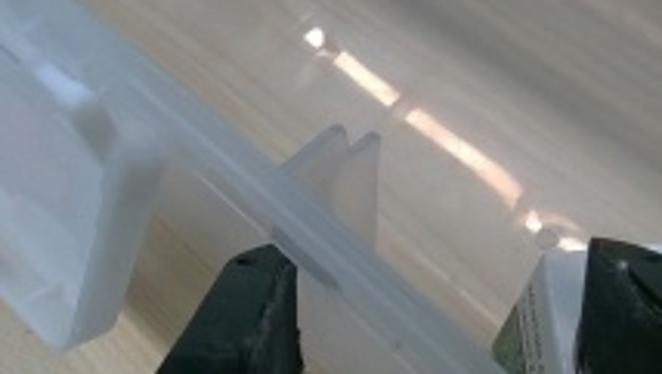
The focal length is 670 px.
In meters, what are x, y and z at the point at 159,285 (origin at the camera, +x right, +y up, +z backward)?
(-0.048, -0.028, -0.192)

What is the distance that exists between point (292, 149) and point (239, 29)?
51 mm

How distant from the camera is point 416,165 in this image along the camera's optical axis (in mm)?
205

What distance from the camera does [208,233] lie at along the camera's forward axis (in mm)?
199

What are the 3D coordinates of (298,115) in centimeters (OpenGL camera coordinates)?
(-1.0, 2.2, -21.6)

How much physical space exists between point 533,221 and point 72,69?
136 millimetres

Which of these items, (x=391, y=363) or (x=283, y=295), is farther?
(x=391, y=363)

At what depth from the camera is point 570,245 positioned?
18.9 centimetres

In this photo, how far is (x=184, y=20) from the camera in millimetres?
238

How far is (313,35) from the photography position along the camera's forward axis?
9.12 inches

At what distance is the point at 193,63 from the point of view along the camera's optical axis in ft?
0.750

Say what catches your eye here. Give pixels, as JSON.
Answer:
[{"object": "small carton", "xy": [549, 323]}]

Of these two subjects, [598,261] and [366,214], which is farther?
[366,214]

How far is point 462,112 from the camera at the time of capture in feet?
0.700

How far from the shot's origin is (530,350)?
0.126 metres

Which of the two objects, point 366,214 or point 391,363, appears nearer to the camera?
point 391,363

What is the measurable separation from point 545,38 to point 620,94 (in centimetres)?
3.1

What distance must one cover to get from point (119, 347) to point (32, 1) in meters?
0.106
